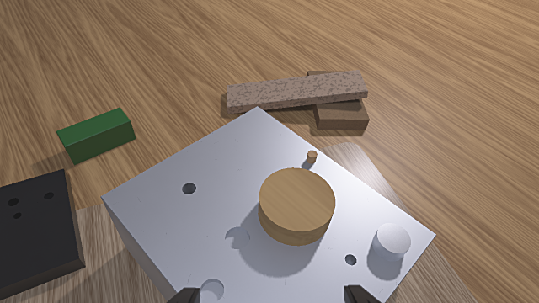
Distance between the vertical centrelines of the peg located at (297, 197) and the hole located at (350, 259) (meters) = 0.049
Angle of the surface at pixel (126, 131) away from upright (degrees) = 0
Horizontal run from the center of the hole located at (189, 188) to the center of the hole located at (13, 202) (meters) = 0.164
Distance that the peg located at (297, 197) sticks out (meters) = 0.019
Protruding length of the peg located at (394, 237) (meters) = 0.012
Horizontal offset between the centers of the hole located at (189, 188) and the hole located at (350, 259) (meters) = 0.123
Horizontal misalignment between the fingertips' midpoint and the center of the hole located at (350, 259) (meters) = 0.080
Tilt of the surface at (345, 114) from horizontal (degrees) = 1
